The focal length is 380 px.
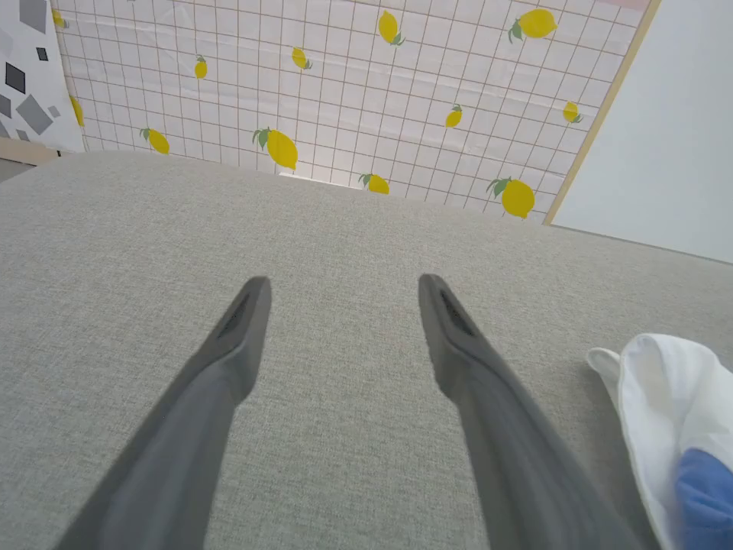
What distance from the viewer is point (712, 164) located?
101.8 centimetres

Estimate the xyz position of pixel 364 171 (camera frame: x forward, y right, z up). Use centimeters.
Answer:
(95.0, -0.6, 26.4)

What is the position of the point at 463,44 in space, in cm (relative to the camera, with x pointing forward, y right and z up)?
(77.0, 19.8, 47.4)

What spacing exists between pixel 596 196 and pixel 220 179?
107.2 centimetres

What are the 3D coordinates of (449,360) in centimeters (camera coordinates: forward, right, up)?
(8.9, 1.9, -1.9)

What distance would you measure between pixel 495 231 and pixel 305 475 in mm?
319

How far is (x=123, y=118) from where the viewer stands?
3.027ft

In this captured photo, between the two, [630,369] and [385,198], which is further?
[385,198]

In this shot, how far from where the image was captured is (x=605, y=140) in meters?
1.007

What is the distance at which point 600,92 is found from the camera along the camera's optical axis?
80.3 centimetres

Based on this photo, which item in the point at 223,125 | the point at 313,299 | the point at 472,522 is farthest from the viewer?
the point at 223,125

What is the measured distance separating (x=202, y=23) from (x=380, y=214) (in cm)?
73.1

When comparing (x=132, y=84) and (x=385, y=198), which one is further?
(x=132, y=84)

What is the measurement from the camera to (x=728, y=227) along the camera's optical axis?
1117 mm

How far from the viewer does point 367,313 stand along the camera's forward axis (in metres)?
0.268

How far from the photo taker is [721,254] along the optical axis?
3.805ft

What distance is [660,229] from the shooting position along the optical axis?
1143 mm

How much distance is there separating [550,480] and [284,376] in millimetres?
174

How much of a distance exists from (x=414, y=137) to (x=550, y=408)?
772 millimetres

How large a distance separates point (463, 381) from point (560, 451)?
0.023 metres

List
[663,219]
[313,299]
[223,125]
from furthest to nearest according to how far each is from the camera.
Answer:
[663,219], [223,125], [313,299]

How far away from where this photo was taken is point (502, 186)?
3.080ft

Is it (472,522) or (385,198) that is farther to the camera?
(385,198)
